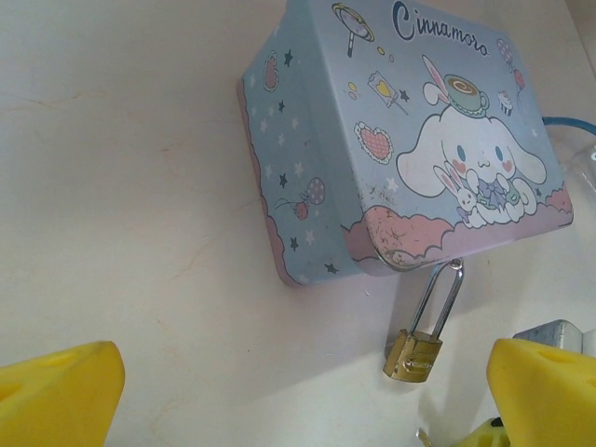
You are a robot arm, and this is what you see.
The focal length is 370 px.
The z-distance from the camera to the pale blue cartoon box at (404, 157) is 14.7 cm.
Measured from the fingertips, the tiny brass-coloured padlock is 12.8 cm away.
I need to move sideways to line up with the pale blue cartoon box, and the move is 4.1 cm to the right.
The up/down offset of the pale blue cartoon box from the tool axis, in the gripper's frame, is 3.2 cm up.
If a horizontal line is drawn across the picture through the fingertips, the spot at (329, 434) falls below it.
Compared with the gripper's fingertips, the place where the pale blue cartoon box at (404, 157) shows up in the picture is higher.
